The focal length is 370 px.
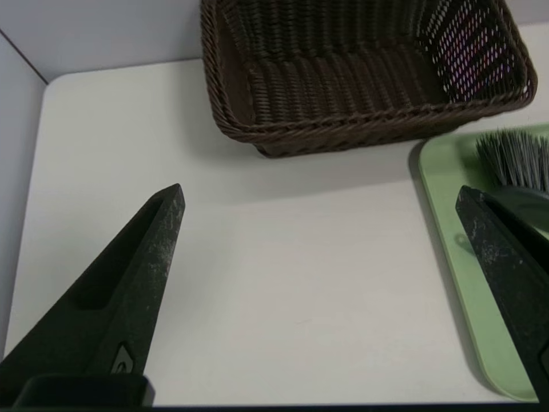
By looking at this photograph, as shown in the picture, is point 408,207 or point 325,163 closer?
point 408,207

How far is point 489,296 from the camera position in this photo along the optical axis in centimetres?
34.1

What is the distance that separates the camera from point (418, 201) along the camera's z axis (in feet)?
1.274

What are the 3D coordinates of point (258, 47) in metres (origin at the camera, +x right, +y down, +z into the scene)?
(-0.019, -0.190, 0.443)

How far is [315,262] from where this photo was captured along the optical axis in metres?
0.367

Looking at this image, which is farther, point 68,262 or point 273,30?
point 273,30

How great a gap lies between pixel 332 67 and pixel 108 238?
0.324 m

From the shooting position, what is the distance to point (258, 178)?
1.345ft

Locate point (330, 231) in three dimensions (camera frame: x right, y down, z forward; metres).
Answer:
(0.059, 0.026, 0.380)

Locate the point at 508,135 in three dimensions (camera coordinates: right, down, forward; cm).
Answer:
(23.4, -7.0, 35.5)

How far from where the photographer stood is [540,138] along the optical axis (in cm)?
35.0

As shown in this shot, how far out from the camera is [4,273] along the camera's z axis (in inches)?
14.67

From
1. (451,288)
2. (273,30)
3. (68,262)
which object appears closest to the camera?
(451,288)

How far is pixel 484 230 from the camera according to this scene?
10.4 cm

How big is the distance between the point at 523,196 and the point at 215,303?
313 millimetres

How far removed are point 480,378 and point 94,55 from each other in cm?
55.0

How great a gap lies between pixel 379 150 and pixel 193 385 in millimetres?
306

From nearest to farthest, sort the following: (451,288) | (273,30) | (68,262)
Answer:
1. (451,288)
2. (68,262)
3. (273,30)

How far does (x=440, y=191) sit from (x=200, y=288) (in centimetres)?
27.0

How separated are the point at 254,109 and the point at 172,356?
273 mm

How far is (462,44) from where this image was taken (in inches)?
15.55

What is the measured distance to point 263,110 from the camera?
16.91 inches

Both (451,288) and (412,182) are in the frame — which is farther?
(412,182)
